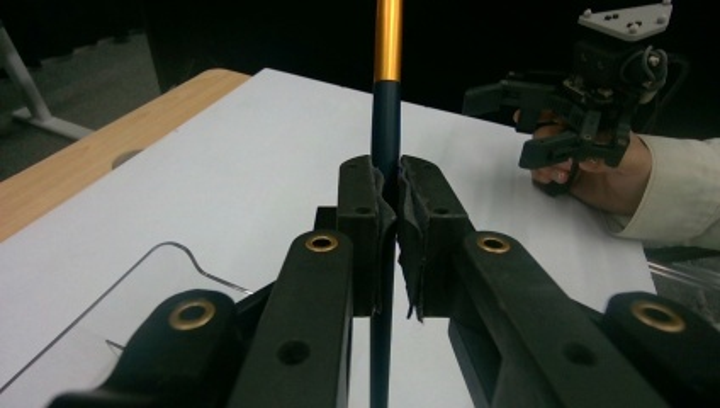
- When you look at this picture and think about how far things are from the camera, which would you say is nearer, the spot at (389, 84) or the spot at (596, 286)?
Options: the spot at (596, 286) | the spot at (389, 84)
- the spot at (389, 84)
- What's the spatial distance between the spot at (61, 39) and the spot at (31, 138)?
Options: 49.0 inches | 31.3 inches
- 31.3 inches
- the spot at (61, 39) vs the spot at (31, 138), which is further away
Options: the spot at (61, 39) | the spot at (31, 138)
- the spot at (61, 39)
- Distance of the spot at (371, 218) from the lens?
Options: 3.0 inches | 1.5 inches | 6.0 inches | 0.8 inches
- 3.0 inches
